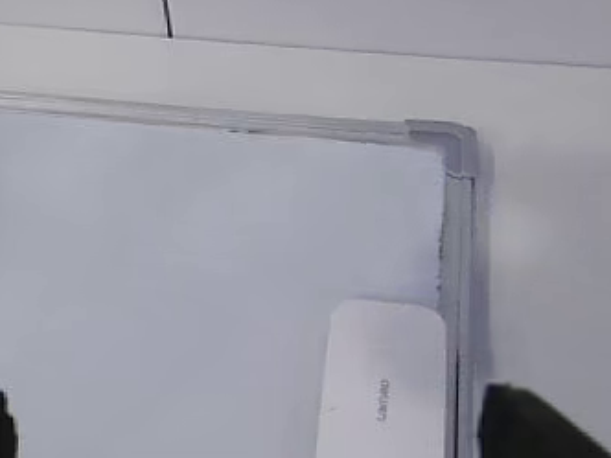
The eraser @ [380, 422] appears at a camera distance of 45.9 centimetres.
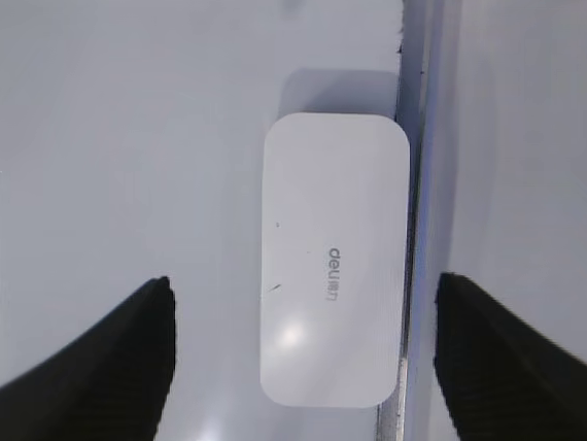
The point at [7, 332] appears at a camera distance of 25.9 centimetres.
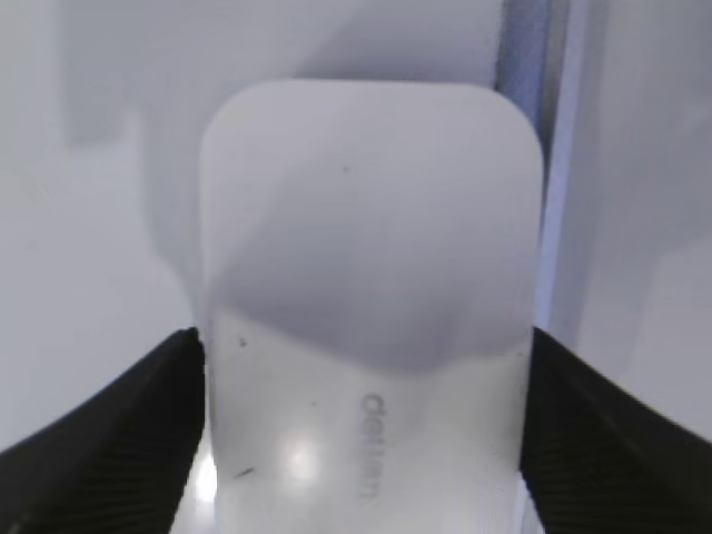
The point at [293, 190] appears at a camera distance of 10.0 centimetres.
